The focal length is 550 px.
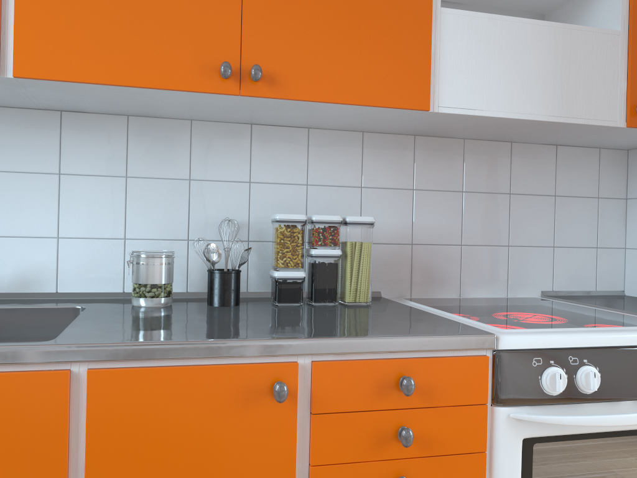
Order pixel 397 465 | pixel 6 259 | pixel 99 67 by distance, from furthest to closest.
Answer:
pixel 6 259 → pixel 99 67 → pixel 397 465

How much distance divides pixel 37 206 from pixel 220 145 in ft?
1.84

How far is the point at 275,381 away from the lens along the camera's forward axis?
1086 mm

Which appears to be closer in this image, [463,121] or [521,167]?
[463,121]

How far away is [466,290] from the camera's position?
193 cm

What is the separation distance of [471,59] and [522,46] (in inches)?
6.6

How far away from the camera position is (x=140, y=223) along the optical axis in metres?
1.67

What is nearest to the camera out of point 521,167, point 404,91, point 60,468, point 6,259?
point 60,468

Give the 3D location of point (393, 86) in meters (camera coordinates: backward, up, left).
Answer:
(-1.47, 0.39, -0.24)

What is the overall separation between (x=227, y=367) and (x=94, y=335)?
27cm

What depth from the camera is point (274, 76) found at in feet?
4.58

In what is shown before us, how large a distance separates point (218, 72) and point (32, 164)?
0.65 metres

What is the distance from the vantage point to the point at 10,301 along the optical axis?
1521 mm

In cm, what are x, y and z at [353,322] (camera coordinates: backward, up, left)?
(-131, -21, -12)

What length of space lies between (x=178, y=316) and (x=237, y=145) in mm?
631

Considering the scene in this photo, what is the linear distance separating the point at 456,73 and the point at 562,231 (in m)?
0.84

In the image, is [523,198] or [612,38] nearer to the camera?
[612,38]

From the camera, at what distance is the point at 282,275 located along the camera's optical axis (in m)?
1.55

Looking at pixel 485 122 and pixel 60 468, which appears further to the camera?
pixel 485 122

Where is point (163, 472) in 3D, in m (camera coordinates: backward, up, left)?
(-1.04, -0.45, 0.26)

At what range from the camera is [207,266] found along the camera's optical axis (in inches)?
61.2

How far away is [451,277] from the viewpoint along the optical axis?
75.4 inches

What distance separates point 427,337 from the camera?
1164 mm
